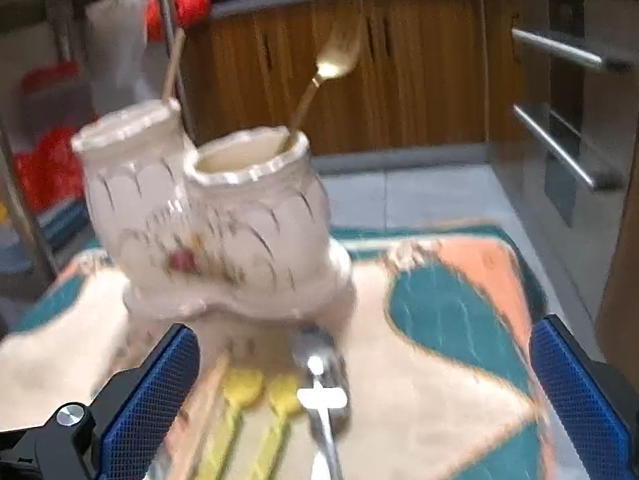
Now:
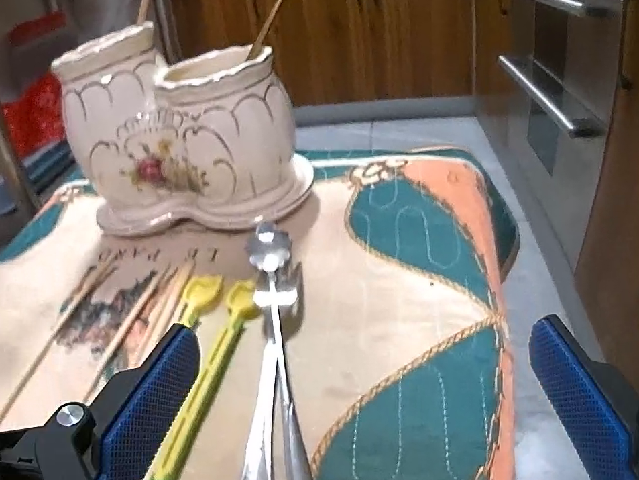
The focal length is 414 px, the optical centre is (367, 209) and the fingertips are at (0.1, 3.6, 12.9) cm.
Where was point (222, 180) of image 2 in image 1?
[260, 278]
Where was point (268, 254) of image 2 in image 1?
[312, 354]
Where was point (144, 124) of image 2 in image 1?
[176, 216]
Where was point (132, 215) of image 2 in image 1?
[162, 301]
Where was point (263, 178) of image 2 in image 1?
[301, 272]
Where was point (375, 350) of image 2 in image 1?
[425, 449]
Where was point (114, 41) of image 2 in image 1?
[140, 126]
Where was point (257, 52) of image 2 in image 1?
[294, 140]
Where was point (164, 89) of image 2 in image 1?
[198, 184]
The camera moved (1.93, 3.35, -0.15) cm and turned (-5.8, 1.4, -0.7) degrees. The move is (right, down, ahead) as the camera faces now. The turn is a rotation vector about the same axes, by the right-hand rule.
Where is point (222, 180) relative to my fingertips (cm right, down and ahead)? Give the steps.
Same point in image 1: (260, 278)
Lens distortion: small
Corrected for the turn = (260, 278) rotated by (5.8, -1.4, 0.7) degrees = (250, 234)
Shift in y = 234 − 180 = 54 px
Pixels from centre = 234 − 209 = 25 px
Depth = (focal length × move down − pixels from centre × move ahead) / shift = (414 × 3.35 − 25 × (-0.15)) / 54 = (1386.9 − (-3.75)) / 54 = 1390.65 / 54 = 25.8 cm
Right of the camera ≈ -9.4 cm
Down from the camera ≈ -1.9 cm
From the fingertips = (right, down, depth) − fingertips = (-9.4, -1.9, 25.8) − (0.1, 3.6, 12.9) = (-9.5, -5.5, 12.9) cm
Would the fingertips close on that exact spot? no
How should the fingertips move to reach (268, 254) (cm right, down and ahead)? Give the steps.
Same point in image 1: (312, 354)
Lens distortion: too large to triangulate
Estimated depth ≈ 22.9 cm
Right of the camera = (x − centre x) × depth / focal length = (268 − 367) × 22.9 / 414 = -5.5 cm
Down from the camera = (y − centre y) × depth / focal length = (254 − 209) × 22.9 / 414 = 2.5 cm
From the fingertips = (right, down, depth) − fingertips = (-5.5, 2.5, 22.9) − (0.1, 3.6, 12.9) = (-5.6, -1.1, 10.0) cm
Would the fingertips close on that exact spot? no
